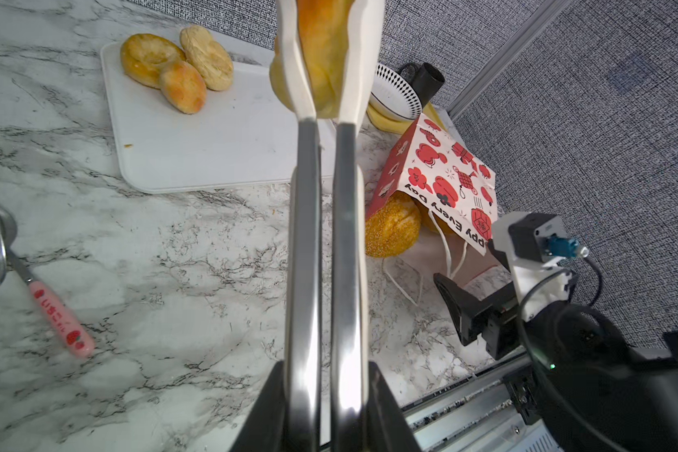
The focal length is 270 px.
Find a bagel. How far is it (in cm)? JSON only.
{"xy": [148, 53], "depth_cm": 40.3}
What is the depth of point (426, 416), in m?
0.375
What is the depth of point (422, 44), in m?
0.760
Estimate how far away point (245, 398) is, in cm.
29.0
